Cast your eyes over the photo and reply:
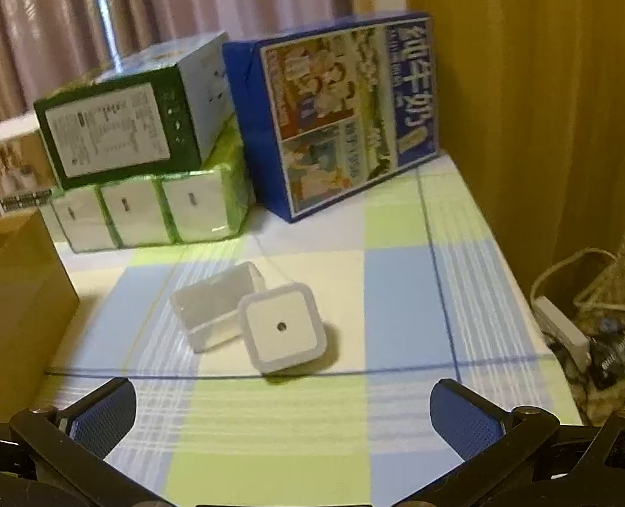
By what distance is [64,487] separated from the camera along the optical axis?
59 millimetres

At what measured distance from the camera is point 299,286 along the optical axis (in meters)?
0.374

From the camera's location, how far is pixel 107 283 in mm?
512

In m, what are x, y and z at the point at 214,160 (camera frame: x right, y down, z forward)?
(-0.116, -0.112, 0.528)

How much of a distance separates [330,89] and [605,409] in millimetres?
667

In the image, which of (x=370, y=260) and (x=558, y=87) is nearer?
(x=370, y=260)

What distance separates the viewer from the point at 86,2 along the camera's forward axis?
124.3cm

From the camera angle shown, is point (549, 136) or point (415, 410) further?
point (549, 136)

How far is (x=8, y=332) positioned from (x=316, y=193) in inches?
15.43

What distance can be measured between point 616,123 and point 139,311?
861mm

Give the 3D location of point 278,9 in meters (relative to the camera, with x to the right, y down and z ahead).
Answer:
(-0.100, -0.812, 1.348)

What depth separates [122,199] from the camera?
0.529 metres

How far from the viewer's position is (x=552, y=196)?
778 millimetres

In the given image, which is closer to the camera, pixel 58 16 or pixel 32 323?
pixel 32 323

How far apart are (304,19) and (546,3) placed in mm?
951

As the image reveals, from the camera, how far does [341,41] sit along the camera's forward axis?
50.2cm

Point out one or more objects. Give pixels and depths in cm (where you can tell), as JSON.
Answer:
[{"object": "white square night light", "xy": [283, 329], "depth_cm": 36.6}, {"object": "clear plastic case", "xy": [218, 306]}]

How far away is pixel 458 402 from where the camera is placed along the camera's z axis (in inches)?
4.35
